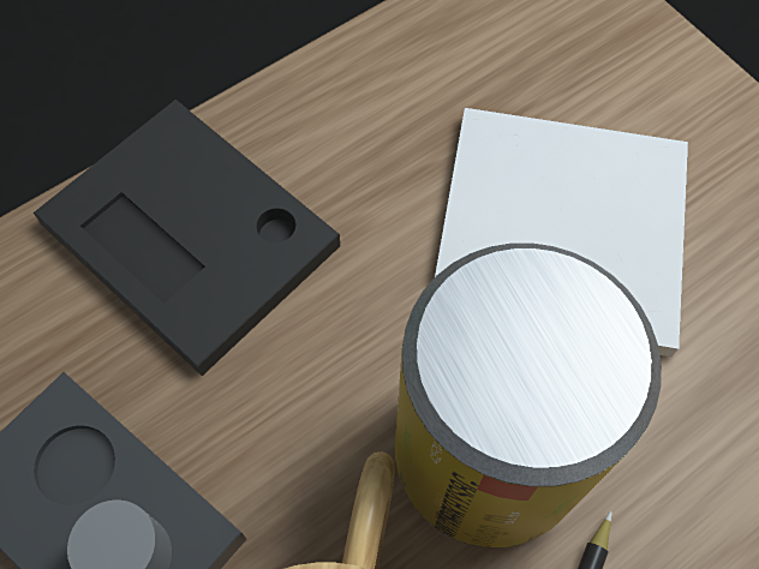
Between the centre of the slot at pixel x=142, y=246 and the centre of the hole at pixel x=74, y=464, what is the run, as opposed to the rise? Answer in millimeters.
95 millimetres.

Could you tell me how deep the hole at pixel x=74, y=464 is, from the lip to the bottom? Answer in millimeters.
4 millimetres.

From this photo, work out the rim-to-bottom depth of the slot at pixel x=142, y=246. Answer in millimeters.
3 millimetres.

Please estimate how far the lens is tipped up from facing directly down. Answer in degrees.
26°.

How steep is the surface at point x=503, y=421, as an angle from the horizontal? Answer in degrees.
0°.

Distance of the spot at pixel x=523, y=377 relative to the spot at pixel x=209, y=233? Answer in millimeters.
179 millimetres.

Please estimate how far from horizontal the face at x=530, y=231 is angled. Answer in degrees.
0°.

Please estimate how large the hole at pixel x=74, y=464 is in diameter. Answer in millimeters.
30 millimetres.

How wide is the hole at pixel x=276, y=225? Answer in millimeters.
17 millimetres.

